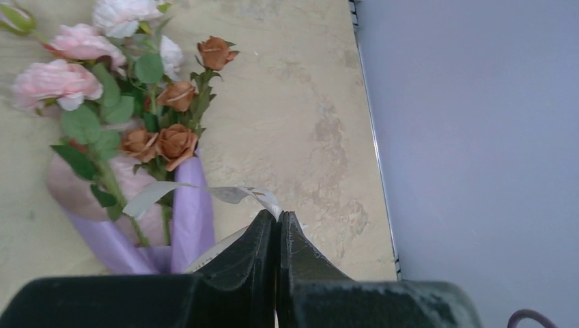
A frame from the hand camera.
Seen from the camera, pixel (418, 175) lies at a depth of 27.5 in.
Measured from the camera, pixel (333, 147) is 24.4 in away.
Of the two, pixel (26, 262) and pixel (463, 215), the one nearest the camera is pixel (26, 262).
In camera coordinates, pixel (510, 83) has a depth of 20.8 in.
